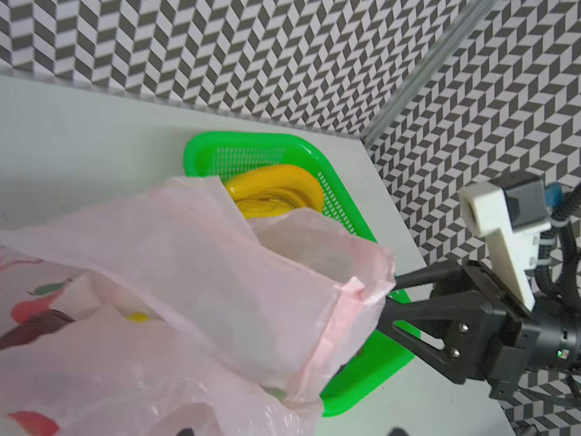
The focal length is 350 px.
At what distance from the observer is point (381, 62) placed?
0.790 metres

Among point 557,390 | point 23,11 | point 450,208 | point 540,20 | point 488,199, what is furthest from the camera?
point 450,208

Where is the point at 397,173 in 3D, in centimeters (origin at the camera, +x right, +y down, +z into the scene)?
(27.4, -10.2, 91.4)

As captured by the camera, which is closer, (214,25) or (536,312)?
(536,312)

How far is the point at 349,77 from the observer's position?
0.790 metres

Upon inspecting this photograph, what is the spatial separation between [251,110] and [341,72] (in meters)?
0.204

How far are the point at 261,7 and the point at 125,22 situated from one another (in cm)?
21.2

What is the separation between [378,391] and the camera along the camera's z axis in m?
0.534

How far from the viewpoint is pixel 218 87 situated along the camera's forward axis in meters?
0.689

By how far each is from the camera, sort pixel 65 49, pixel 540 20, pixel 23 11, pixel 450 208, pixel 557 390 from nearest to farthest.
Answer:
pixel 23 11 → pixel 65 49 → pixel 557 390 → pixel 540 20 → pixel 450 208

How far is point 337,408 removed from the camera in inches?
15.35

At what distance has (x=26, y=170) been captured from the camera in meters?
0.440

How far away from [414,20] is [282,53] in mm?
273

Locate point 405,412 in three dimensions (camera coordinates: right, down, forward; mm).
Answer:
(179, 286, 538)

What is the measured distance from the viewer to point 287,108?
2.620ft

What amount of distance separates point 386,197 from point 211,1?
515 millimetres

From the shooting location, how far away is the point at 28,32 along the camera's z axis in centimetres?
50.7

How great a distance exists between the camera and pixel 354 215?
23.59 inches

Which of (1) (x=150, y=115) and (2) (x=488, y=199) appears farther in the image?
(1) (x=150, y=115)

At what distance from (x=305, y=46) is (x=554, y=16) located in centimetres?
43.8

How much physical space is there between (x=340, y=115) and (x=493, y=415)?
0.669 metres

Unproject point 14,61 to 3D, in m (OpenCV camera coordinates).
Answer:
(-0.404, -0.211, 0.528)
